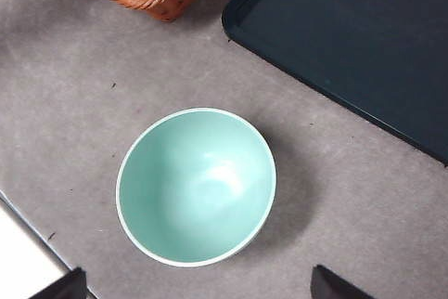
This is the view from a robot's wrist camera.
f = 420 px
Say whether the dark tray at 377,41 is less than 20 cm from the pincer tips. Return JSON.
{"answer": false}

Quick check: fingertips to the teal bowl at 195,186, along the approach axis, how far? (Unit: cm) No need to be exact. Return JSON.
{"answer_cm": 22}

